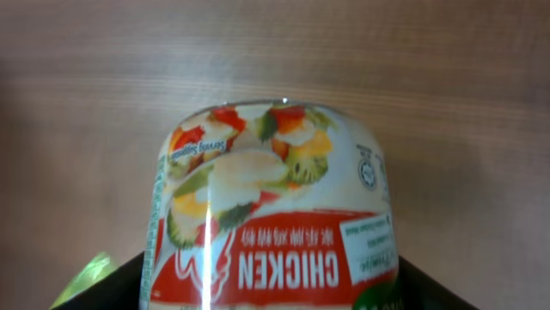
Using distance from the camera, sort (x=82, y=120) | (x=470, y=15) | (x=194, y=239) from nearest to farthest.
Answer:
(x=194, y=239) → (x=470, y=15) → (x=82, y=120)

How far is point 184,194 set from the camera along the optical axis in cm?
6.6

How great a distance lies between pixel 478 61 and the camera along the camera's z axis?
13.6 centimetres

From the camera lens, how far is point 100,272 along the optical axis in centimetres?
21.3

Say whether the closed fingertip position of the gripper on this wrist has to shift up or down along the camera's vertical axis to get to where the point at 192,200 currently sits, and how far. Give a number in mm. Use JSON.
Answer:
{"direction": "up", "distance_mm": 24}

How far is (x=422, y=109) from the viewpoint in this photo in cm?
14.5

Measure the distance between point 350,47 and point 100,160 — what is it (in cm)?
19.4

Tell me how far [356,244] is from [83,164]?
226 mm

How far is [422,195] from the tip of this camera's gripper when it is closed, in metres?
0.097

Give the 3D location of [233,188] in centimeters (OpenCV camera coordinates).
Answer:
(-0.9, 0.8, 6.3)

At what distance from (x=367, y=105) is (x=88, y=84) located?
201 millimetres

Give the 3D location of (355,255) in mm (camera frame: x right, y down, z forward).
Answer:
(18, 22, 61)

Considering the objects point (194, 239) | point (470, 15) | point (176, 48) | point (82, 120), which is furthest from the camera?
point (82, 120)

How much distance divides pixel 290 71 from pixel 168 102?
0.086 metres

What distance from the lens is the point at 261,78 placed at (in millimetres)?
169

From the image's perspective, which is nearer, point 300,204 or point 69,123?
point 300,204

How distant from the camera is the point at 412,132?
0.147 m

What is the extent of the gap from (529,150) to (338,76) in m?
0.099

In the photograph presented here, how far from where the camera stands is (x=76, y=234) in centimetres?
22.3

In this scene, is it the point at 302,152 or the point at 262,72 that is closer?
the point at 302,152

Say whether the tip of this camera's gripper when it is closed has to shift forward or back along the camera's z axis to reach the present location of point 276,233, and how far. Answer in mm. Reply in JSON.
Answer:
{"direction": "back", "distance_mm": 36}

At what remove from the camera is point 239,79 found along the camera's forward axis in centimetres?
17.3

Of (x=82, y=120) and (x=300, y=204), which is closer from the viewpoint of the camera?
(x=300, y=204)

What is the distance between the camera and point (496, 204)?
0.453 feet

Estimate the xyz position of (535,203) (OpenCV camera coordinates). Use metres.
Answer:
(0.127, 0.024, 0.133)

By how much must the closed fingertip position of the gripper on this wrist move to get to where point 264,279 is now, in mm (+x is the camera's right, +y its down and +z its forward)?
(-1, -10, -39)

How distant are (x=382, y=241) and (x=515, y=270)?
0.123 metres
